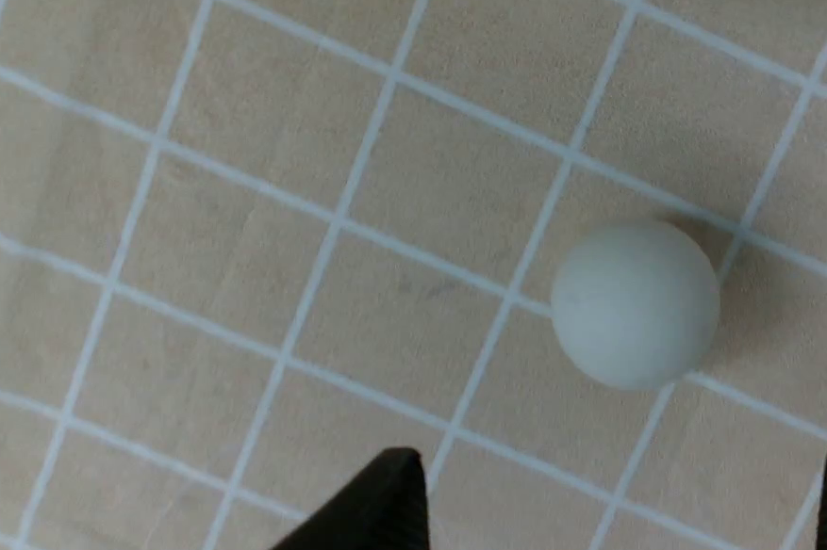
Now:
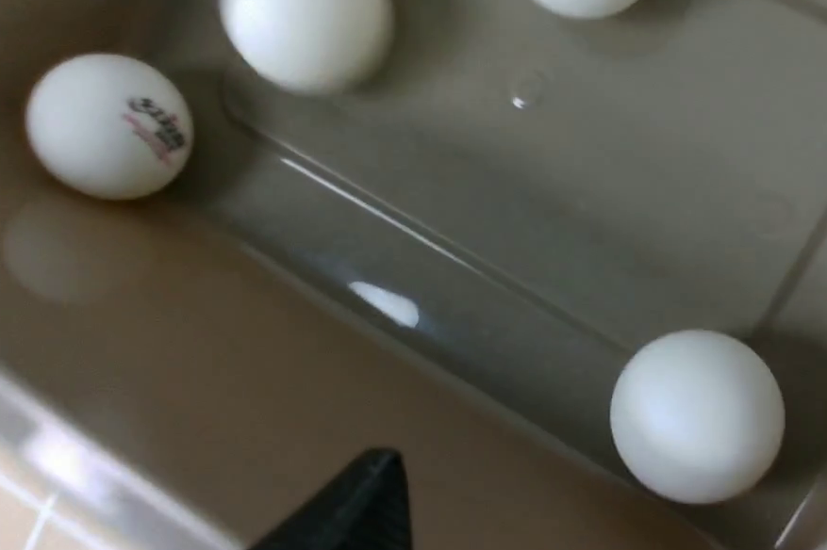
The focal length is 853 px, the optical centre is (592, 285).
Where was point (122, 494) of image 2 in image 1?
out of view
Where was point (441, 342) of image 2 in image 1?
out of view
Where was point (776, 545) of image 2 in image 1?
out of view
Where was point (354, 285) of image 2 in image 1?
out of view
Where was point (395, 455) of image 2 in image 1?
on the gripper
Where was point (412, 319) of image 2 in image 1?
out of view
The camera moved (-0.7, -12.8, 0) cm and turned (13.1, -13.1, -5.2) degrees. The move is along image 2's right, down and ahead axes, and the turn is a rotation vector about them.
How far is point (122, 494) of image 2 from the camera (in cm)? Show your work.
In image 1: out of view, so can't triangulate
Depth by eye ≈ 15.7 cm
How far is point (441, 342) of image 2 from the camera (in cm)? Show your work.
In image 1: out of view, so can't triangulate
Depth by eye ≈ 23.8 cm
